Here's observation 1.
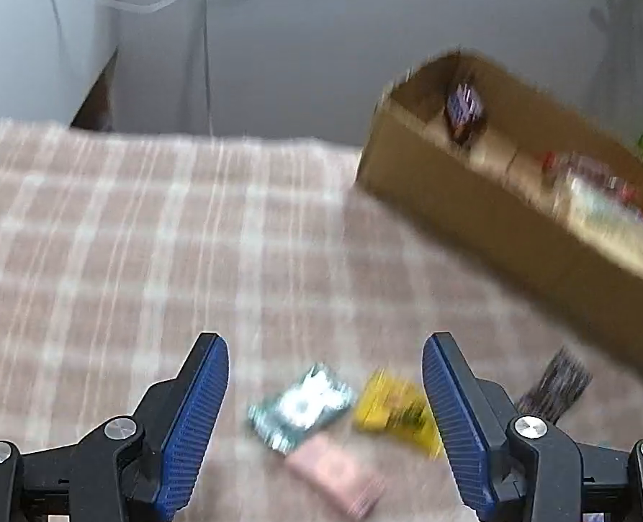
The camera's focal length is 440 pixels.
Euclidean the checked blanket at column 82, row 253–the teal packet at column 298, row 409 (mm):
141
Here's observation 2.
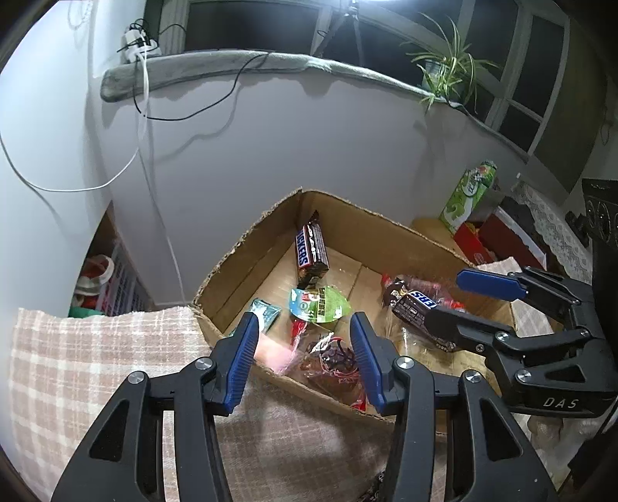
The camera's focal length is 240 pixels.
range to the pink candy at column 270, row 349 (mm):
166
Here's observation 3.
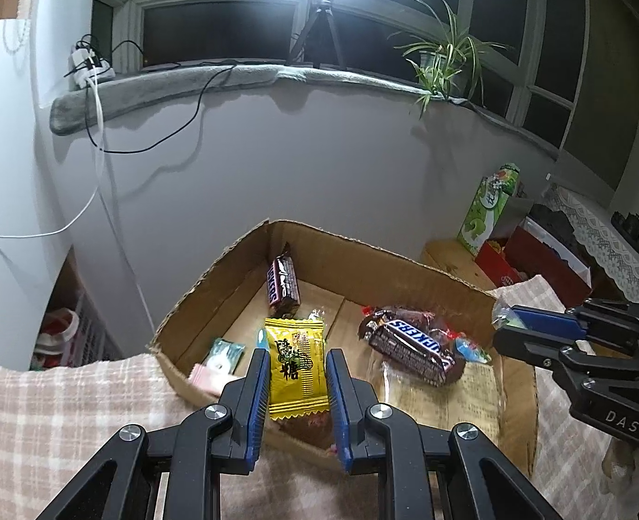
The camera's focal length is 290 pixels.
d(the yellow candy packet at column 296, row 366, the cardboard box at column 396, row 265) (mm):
160
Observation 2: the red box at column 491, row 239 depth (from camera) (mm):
640
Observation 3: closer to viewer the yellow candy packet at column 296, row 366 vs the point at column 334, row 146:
yellow candy packet at column 296, row 366
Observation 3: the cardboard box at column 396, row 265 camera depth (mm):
249
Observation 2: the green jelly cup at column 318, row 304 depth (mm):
188
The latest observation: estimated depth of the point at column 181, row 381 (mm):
135
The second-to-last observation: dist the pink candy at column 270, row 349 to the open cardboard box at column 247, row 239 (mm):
85
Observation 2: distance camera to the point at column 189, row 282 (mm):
752
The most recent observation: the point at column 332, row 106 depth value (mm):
509
